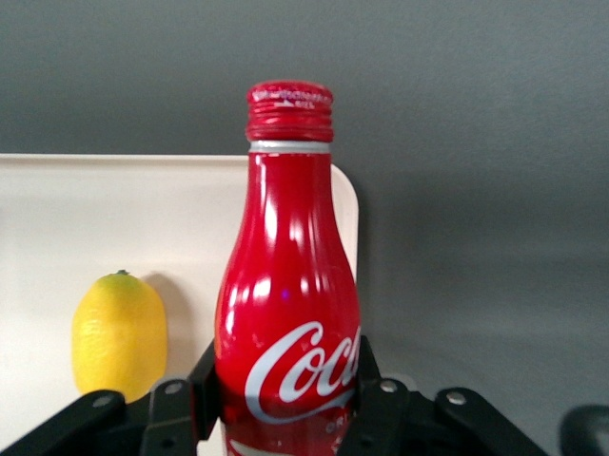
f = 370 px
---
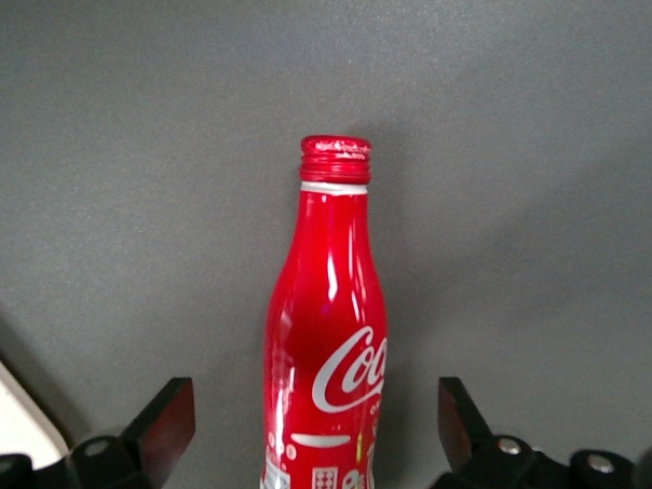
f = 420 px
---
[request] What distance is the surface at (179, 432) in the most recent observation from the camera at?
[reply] 0.130 m.
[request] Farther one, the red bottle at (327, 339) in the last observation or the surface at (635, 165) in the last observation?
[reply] The surface at (635, 165) in the last observation.
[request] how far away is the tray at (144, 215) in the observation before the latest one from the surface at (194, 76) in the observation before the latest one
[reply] 0.101 m.
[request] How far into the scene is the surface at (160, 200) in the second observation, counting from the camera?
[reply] 0.190 m.
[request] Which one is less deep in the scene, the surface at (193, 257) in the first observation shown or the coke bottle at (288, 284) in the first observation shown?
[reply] The coke bottle at (288, 284) in the first observation shown.
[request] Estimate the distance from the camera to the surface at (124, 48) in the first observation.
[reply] 0.254 m.
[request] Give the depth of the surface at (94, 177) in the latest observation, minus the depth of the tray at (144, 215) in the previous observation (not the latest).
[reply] -0.056 m.
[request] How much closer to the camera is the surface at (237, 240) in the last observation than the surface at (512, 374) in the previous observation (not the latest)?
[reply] 0.035 m.
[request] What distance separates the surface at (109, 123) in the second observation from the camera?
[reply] 0.185 m.
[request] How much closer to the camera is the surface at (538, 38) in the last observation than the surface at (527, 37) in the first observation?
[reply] 0.057 m.
